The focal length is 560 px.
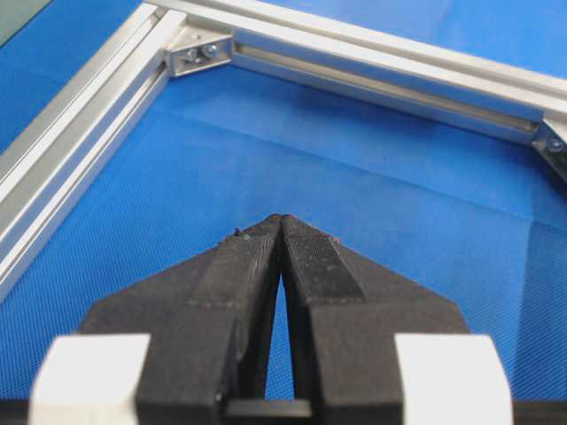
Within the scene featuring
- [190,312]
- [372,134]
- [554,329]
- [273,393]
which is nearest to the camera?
[190,312]

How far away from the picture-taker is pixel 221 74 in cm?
34.0

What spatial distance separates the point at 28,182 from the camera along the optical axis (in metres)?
0.252

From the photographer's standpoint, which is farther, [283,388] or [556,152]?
[556,152]

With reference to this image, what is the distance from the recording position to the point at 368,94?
32.2 centimetres

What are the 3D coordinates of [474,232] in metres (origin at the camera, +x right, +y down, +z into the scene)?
(0.096, 0.011, 0.270)

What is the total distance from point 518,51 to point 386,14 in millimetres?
91

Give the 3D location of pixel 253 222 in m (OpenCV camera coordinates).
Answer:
(-0.009, 0.007, 0.268)

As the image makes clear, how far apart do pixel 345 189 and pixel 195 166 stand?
0.078m

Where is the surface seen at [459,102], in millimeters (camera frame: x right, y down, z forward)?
(104, -60, 315)

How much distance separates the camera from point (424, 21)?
1.269 feet

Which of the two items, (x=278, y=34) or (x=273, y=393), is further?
(x=278, y=34)

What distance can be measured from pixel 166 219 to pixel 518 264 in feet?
0.544

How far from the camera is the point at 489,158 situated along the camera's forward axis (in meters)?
0.303

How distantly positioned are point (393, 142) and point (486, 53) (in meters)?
0.115

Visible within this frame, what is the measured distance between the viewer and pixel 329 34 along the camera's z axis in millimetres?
327

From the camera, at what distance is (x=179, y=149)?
29.8cm

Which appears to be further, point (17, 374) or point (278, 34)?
point (278, 34)

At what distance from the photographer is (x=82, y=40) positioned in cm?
35.6

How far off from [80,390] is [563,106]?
0.289m

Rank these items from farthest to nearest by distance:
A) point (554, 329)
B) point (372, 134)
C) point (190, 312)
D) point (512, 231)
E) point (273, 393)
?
1. point (372, 134)
2. point (512, 231)
3. point (554, 329)
4. point (273, 393)
5. point (190, 312)

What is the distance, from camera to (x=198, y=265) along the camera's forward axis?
10.0cm

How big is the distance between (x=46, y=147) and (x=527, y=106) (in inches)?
9.49
